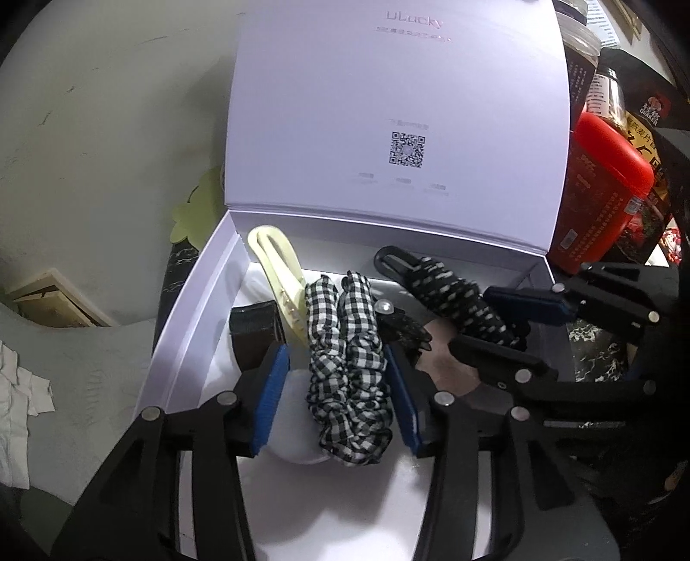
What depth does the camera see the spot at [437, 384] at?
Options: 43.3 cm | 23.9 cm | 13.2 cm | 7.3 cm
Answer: 13.2 cm
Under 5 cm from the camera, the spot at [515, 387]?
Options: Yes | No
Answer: No
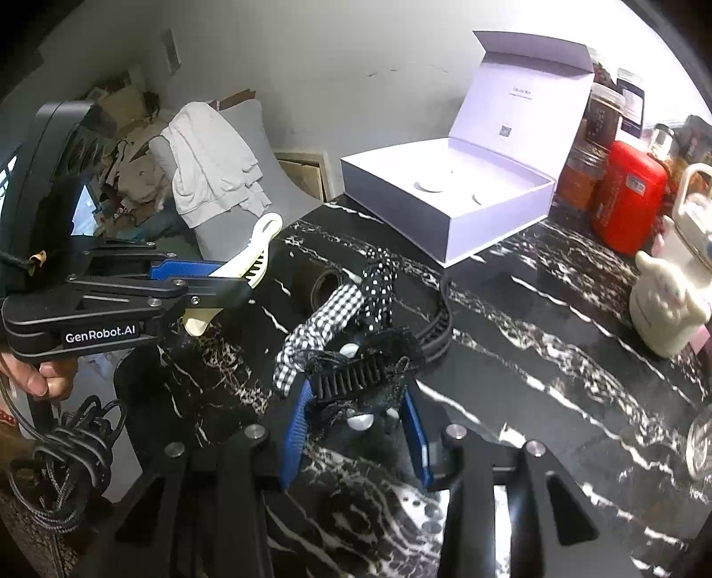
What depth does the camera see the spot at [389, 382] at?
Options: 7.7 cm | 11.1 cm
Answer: 11.1 cm
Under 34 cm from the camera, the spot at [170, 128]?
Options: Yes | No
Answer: No
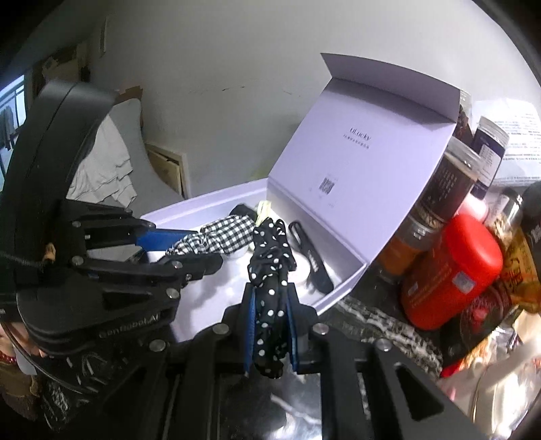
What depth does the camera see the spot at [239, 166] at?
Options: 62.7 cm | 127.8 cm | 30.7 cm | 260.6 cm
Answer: 62.7 cm
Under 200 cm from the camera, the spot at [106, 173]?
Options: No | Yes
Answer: Yes
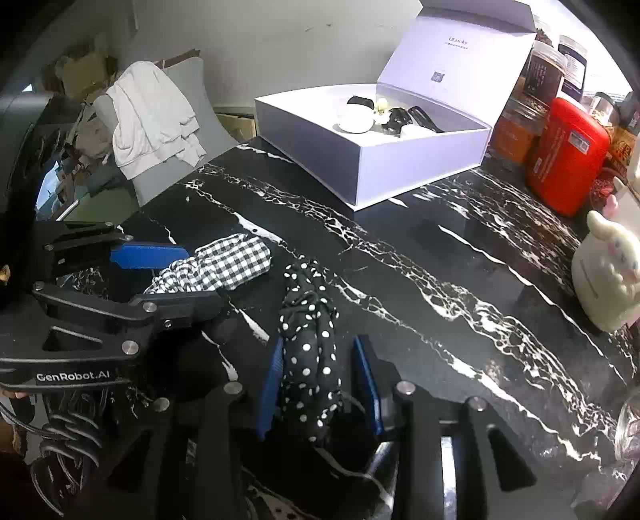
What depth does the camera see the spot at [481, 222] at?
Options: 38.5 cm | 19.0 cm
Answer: 19.0 cm
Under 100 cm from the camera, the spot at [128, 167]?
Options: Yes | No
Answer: Yes
